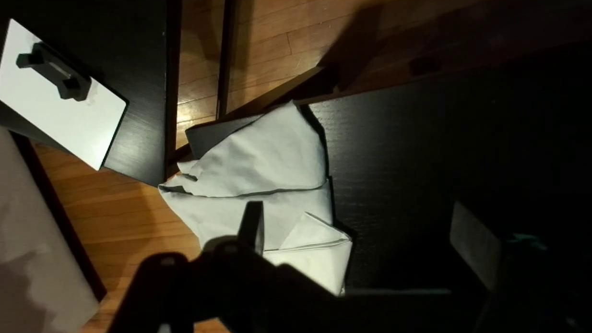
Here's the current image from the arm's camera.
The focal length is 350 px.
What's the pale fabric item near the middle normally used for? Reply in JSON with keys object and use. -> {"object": "cloth", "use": "wiping or drying things"}
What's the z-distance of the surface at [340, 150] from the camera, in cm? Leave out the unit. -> 37.2
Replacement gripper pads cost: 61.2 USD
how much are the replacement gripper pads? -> 61.2 USD
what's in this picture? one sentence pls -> A wrist or gripper camera view of a crumpled pale cloth at the edge of a dark surface, with wooden flooring below and a white panel with a black fitting at the upper left.
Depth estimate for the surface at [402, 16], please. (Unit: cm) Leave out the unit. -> 102.2
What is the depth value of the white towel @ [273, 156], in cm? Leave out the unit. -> 38.0
